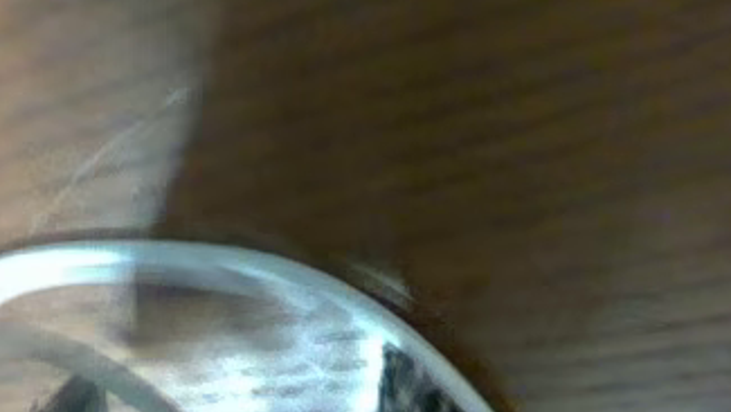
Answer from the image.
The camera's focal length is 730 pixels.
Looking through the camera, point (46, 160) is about 91 mm away.
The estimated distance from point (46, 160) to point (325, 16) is 42 mm.
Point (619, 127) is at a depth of 82 mm.
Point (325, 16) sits 80 mm from the camera.
